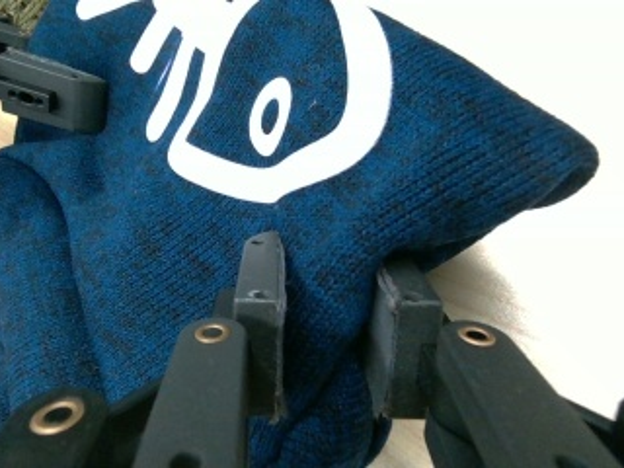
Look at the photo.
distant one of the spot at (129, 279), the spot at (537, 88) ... the spot at (537, 88)
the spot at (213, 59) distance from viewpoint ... 13.1 cm
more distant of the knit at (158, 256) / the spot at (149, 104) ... the spot at (149, 104)
